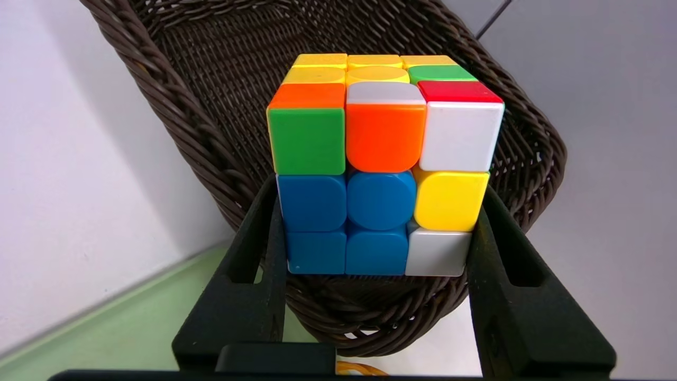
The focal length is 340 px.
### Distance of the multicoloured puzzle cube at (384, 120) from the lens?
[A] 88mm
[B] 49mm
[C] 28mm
A

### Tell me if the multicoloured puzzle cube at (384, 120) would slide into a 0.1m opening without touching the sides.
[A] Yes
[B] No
A

